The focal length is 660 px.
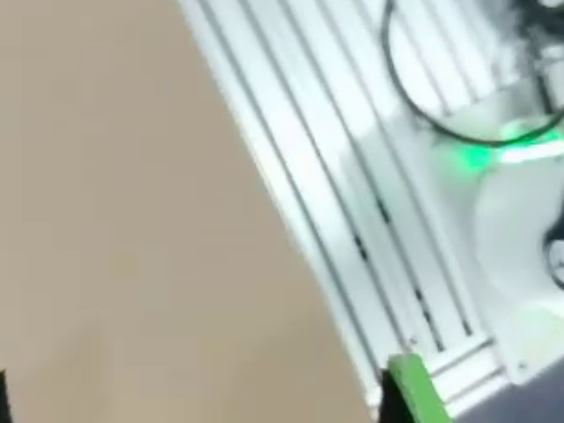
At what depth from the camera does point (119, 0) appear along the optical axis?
0.35 meters

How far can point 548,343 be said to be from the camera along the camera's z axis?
56.7 cm

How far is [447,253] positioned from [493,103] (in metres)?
0.14

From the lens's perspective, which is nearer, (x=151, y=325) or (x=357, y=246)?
(x=151, y=325)

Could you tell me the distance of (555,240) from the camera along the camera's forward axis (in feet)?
1.46

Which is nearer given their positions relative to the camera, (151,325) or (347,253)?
(151,325)

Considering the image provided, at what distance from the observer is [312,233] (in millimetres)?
531

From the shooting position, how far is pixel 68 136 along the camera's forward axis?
0.35 meters

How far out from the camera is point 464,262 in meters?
0.56

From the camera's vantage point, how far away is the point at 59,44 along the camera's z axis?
0.35 metres

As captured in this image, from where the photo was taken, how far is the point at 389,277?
54.6 centimetres

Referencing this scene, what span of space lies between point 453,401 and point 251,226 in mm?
304

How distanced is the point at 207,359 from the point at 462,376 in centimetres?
28.9

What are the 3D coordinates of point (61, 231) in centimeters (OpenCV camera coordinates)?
(-12.0, 1.1, 34.8)

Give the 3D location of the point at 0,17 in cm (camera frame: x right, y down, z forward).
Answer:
(-15.7, -11.1, 34.0)

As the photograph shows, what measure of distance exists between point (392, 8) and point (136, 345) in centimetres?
35.7

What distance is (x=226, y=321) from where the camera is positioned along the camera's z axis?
1.208ft

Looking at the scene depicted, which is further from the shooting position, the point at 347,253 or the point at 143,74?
the point at 347,253

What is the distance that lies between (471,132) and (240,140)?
10.19 inches

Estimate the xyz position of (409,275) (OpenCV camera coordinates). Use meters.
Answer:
(0.108, 0.053, 0.550)

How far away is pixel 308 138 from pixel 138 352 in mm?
242
